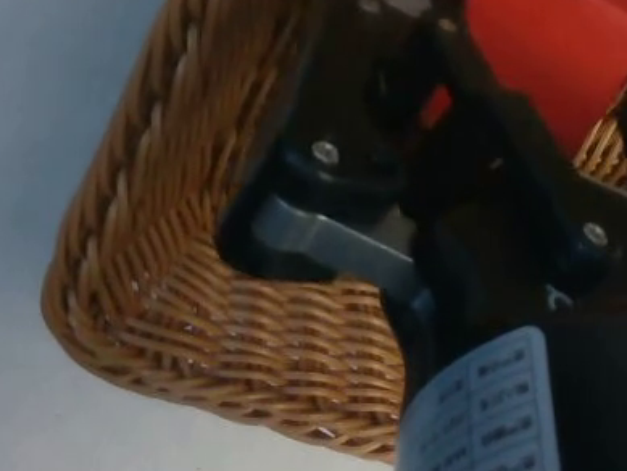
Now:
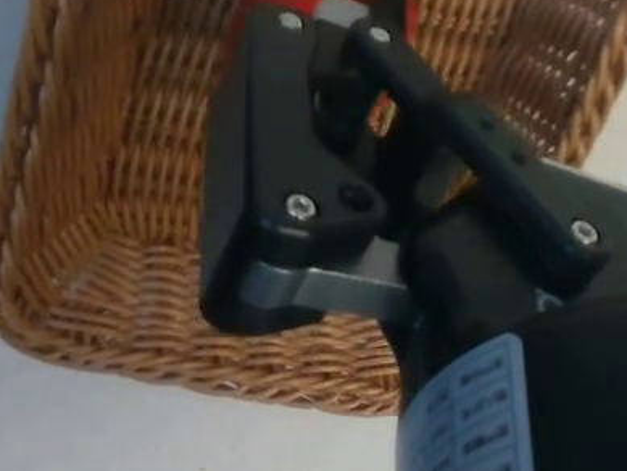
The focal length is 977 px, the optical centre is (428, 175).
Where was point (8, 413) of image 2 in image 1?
[33, 414]
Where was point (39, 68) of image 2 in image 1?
[181, 34]
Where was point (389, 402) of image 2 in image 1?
out of view
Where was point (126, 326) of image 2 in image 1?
[211, 348]
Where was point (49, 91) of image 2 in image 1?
[189, 64]
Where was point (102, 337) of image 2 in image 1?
[183, 361]
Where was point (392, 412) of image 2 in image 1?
out of view
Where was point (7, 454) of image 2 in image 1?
[22, 457]
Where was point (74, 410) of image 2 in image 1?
[110, 419]
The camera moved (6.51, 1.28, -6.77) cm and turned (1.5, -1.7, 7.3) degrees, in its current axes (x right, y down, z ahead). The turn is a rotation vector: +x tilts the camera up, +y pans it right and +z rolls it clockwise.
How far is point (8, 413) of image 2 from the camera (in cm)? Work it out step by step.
Match in image 1: (33, 414)
Lens distortion: small
Without the rotation = (33, 414) rotated by (-1.5, 1.7, -7.3) degrees = (98, 485)
Parallax in x = 98 - 8 = 90 px
Pixels from centre = 98 - 428 = -330 px
Depth = (focal length · move right - pixels from centre · move ahead) / parallax = (977 · 6.51 - (-330) · (-6.77)) / 90 = (6360.27 - 2234.1) / 90 = 4126.17 / 90 = 45.8 cm
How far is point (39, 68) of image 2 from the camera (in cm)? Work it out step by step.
Match in image 1: (181, 34)
Lens distortion: small
Without the rotation = (181, 34) rotated by (-1.5, 1.7, -7.3) degrees = (198, 91)
Parallax in x = 198 - 39 = 159 px
Pixels from centre = 198 - 428 = -230 px
Depth = (focal length · move right - pixels from centre · move ahead) / parallax = (977 · 6.51 - (-230) · (-6.77)) / 159 = (6360.27 - 1557.1) / 159 = 4803.17 / 159 = 30.2 cm
